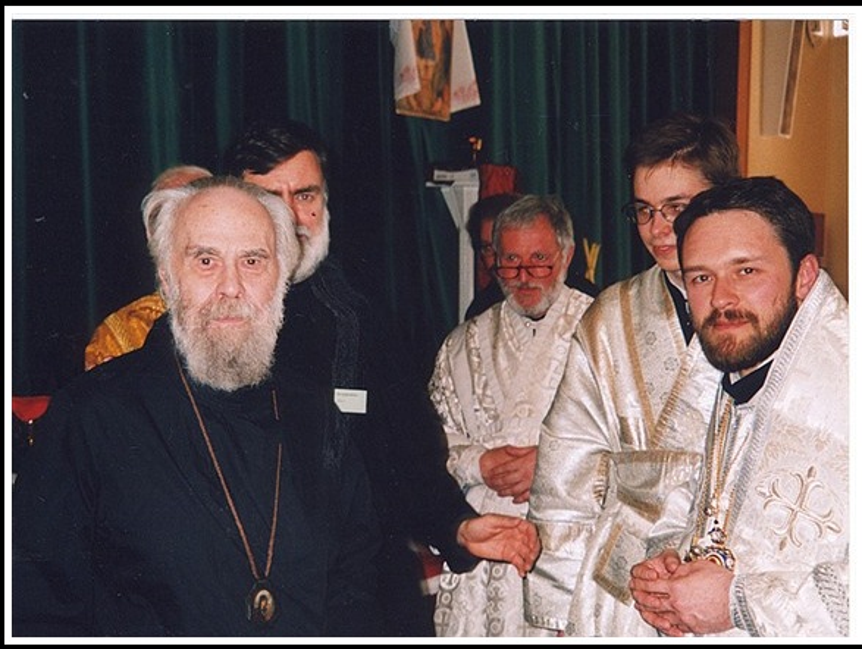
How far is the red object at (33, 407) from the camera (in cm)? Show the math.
Edges: (11, 404), (49, 404)
Real span: about 7.0 cm
Span in the image = 49 - 11 = 38 px
Focal length: about 1170 px
Distance from the camera = focal length * real span / span in the image = 1170 * 7.0 / 38 = 215.5 cm
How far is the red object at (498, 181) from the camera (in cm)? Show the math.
Edges: (478, 181), (517, 181)
Real span: about 7.9 cm
Span in the image = 517 - 478 = 39 px
Distance from the camera = focal length * real span / span in the image = 1170 * 7.9 / 39 = 237.0 cm
